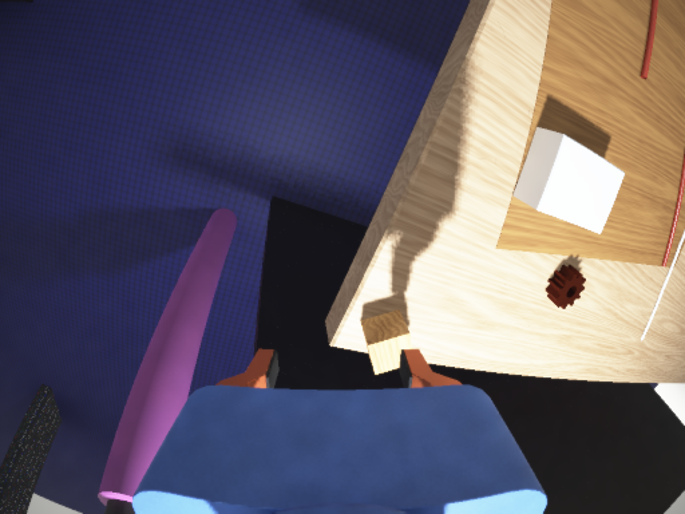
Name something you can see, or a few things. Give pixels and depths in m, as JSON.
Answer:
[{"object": "block", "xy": [385, 340], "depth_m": 0.185}, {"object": "gear", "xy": [562, 284], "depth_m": 0.206}]

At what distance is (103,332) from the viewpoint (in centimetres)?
120.5

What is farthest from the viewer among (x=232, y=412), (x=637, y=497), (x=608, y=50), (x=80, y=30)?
(x=80, y=30)

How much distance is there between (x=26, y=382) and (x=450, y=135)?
91.90 inches

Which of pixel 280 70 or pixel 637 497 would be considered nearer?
pixel 637 497

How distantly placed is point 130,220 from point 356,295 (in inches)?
43.87

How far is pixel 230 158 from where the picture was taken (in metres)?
0.989

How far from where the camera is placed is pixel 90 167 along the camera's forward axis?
0.906 metres

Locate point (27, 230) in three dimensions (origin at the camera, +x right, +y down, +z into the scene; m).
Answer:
(-1.247, -0.103, 0.942)

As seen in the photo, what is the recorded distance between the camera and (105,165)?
3.000 feet

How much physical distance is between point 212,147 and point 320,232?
433mm

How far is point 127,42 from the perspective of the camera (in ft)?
2.465

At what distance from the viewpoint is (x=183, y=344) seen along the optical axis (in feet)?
1.689

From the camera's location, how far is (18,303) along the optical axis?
1065 mm

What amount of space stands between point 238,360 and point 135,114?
3.406 feet

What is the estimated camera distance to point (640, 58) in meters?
0.144

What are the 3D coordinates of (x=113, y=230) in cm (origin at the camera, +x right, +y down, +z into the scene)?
(-81.4, -9.3, 102.1)

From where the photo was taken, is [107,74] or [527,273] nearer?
[527,273]
